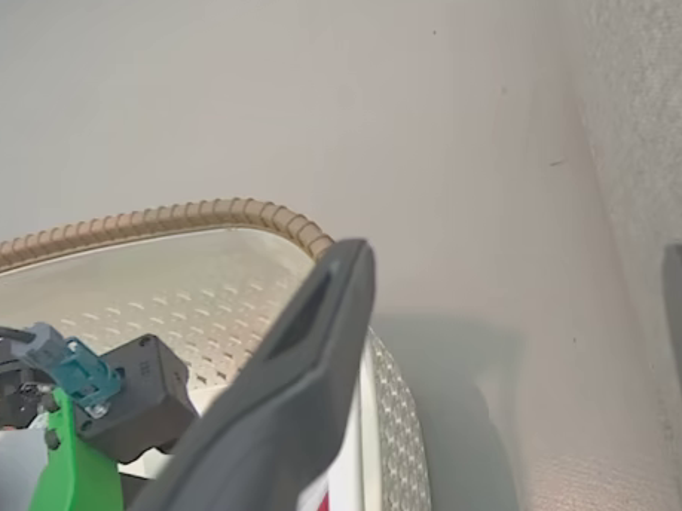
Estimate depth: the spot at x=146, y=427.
27.8 centimeters
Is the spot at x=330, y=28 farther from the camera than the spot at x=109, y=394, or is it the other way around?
the spot at x=330, y=28
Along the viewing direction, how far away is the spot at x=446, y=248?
43.7 centimeters
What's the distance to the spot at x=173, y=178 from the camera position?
55.5 centimeters
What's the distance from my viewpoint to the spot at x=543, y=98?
45.3 centimeters
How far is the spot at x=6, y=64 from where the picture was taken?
70.1 centimeters
